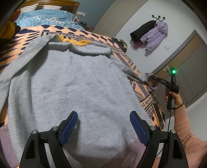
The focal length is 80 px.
Out of the mustard-yellow collar at pixel x=76, y=42 and the grey sweater at pixel x=72, y=82, closest to the camera is the grey sweater.
Out of point x=117, y=95 and point x=122, y=158, closest to the camera is point x=122, y=158.
Out of point x=135, y=134 and point x=148, y=132, closest to the camera is point x=148, y=132.
Out of point x=87, y=27 and point x=48, y=66, closest to the camera is point x=48, y=66.
The segment joining the grey sweater at pixel x=72, y=82 and the mustard-yellow collar at pixel x=76, y=42 has a length of 20.1 cm.
Point x=142, y=69 and point x=122, y=158 are 151.5 cm apart.
Relative to the camera, point x=142, y=69 sits at a depth of 134.5 cm.
